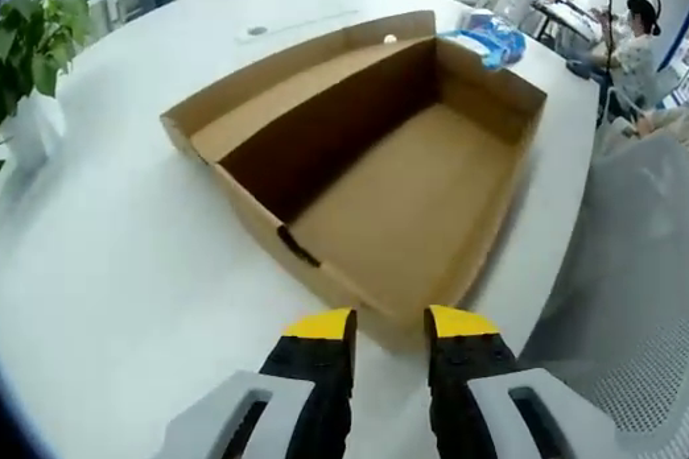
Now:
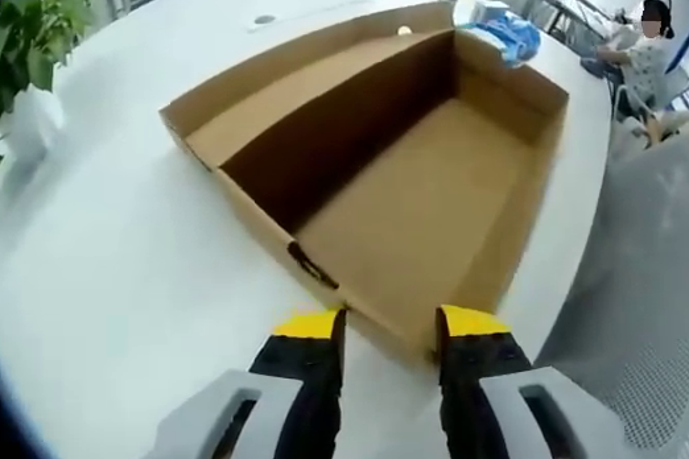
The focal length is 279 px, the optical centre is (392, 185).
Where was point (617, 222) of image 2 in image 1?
[601, 217]
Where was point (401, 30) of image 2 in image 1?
[387, 39]
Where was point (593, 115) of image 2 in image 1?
[576, 115]
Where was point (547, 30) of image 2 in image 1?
[536, 37]
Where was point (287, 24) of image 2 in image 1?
[278, 35]
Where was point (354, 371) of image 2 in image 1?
hidden
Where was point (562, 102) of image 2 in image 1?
[540, 102]
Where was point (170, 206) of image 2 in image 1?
[170, 205]
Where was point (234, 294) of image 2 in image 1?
[230, 286]
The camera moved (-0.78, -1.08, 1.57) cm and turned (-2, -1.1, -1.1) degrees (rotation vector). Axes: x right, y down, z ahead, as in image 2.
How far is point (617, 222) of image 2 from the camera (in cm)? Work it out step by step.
Same point in image 1: (601, 217)
Lens distortion: too large to triangulate
Depth by eye ≈ 27.1 cm
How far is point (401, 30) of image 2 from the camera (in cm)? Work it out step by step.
Same point in image 1: (387, 39)
Lens distortion: too large to triangulate
Depth by eye ≈ 33.7 cm
